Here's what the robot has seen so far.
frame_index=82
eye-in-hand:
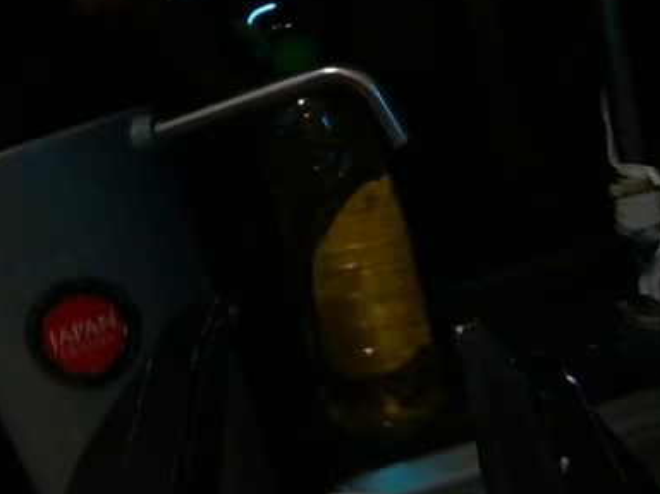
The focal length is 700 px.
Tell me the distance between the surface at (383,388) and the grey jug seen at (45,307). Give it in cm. ~24.2 cm.
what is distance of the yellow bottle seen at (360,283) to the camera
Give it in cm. ~45.6 cm.
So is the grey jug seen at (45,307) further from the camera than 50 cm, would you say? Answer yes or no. No.
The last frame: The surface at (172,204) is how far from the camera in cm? ~33.4 cm.
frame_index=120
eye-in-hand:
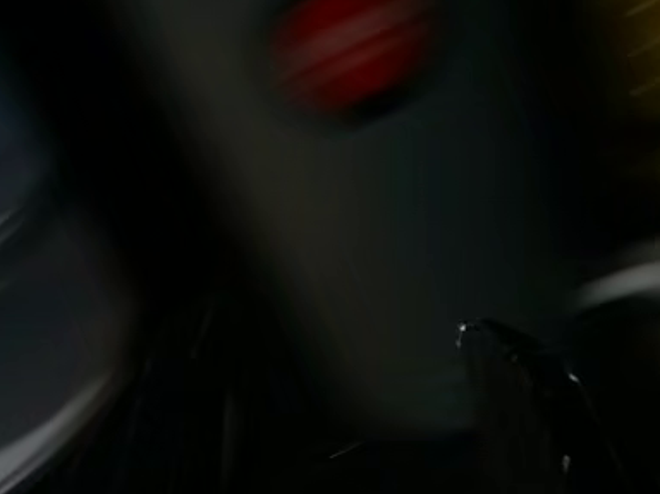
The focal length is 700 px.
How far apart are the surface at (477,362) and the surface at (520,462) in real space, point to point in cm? ~2.0 cm.
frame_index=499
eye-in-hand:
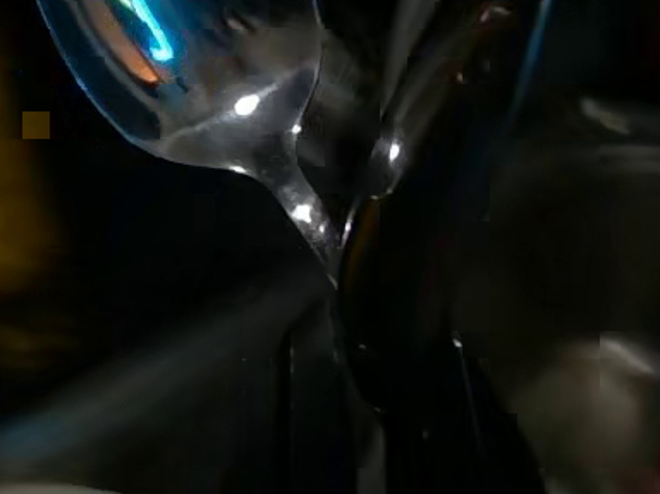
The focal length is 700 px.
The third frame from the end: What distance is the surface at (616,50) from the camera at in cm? ~44.9 cm.
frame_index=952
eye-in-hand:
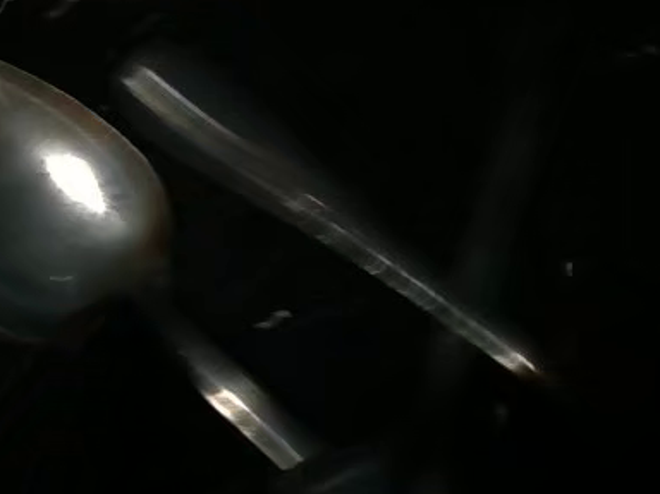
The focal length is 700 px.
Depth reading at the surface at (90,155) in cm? ~10.6 cm.
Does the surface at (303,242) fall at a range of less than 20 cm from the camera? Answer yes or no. Yes.
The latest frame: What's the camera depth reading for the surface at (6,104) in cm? ~10.9 cm.
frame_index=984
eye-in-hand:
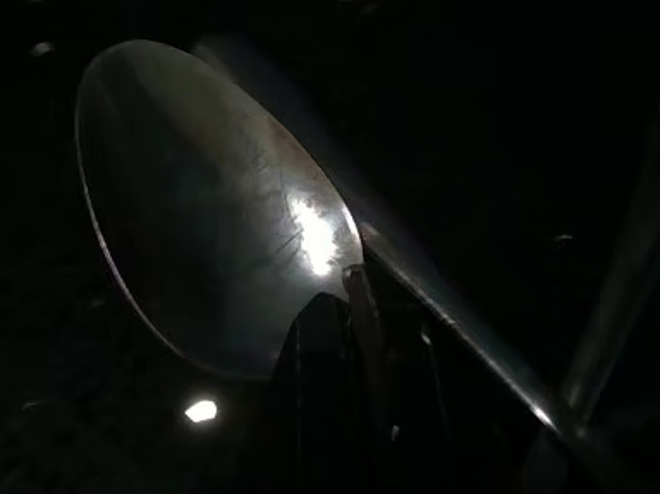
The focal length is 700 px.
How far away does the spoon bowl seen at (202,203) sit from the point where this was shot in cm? ~11.6 cm.
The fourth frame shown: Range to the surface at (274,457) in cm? ~9.2 cm.
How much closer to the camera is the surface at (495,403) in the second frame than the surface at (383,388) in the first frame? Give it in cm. 37.8 cm.
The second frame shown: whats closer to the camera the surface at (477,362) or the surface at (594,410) The surface at (594,410).
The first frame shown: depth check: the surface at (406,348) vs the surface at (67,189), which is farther The surface at (406,348).
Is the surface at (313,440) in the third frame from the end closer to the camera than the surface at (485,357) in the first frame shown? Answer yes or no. Yes.
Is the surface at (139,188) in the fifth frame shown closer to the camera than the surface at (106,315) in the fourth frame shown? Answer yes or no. No.
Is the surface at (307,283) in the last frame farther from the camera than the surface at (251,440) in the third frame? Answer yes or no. Yes.
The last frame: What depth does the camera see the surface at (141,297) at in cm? ~11.6 cm.
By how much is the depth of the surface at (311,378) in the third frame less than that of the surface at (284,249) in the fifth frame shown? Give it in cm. 3.3 cm.
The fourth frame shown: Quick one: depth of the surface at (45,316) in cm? ~9.9 cm.
